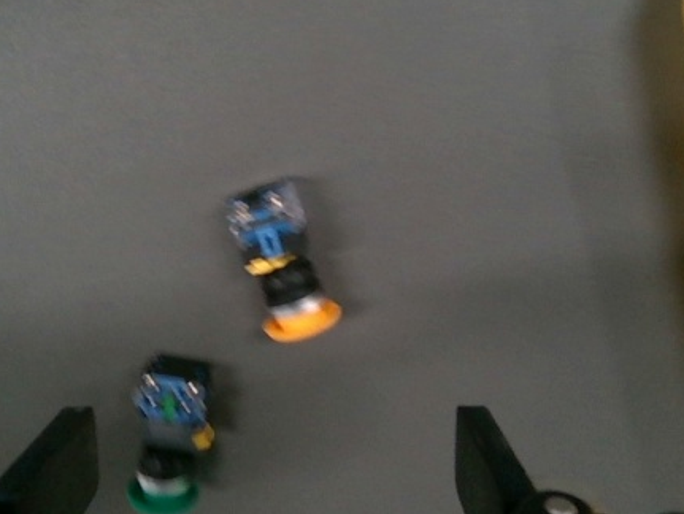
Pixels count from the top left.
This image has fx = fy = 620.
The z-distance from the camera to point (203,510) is 0.37 m.
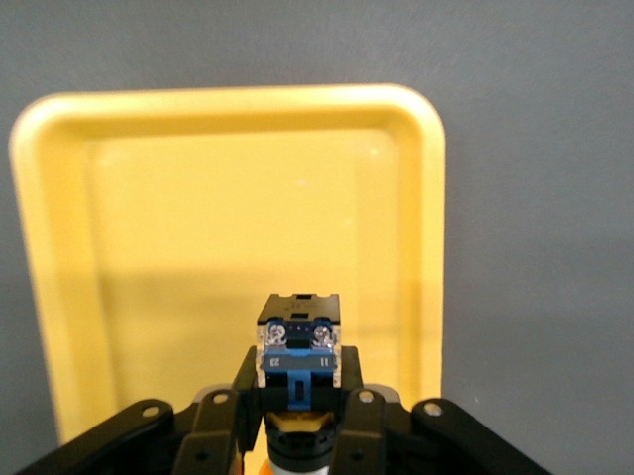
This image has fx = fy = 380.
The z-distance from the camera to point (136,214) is 0.27 m.
